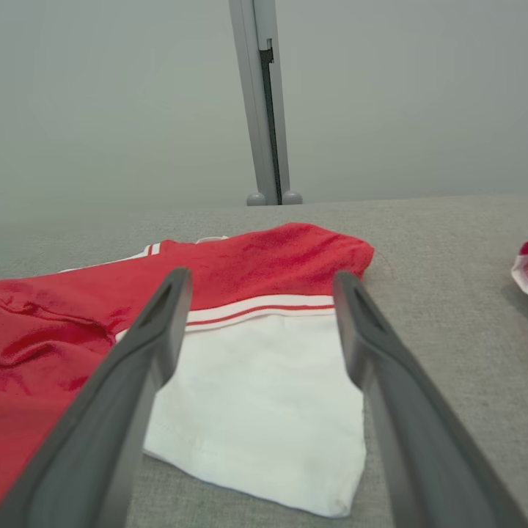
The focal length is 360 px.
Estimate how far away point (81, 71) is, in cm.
62.0
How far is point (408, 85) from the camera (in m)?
0.554
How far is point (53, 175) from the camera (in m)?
0.749
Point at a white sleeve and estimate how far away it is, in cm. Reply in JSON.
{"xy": [268, 381], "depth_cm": 19.9}
